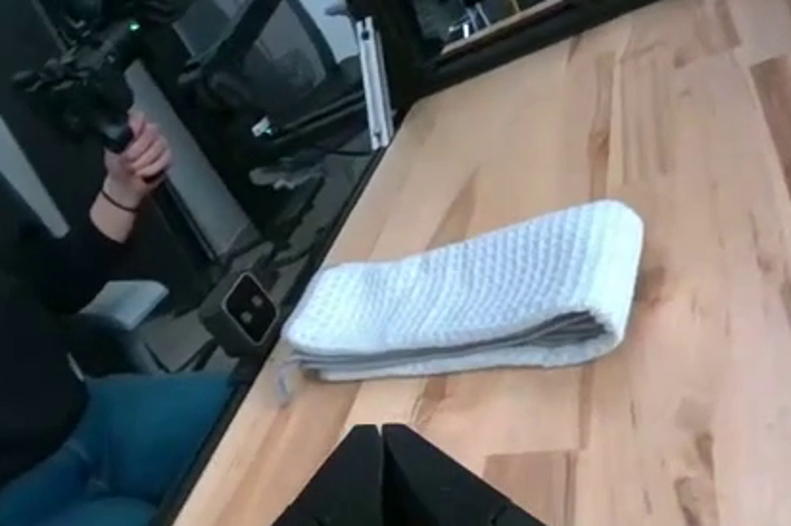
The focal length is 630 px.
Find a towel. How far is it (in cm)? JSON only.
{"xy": [511, 298], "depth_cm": 31.8}
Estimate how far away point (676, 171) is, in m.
0.355
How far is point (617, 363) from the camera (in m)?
0.274
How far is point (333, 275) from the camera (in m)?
0.415
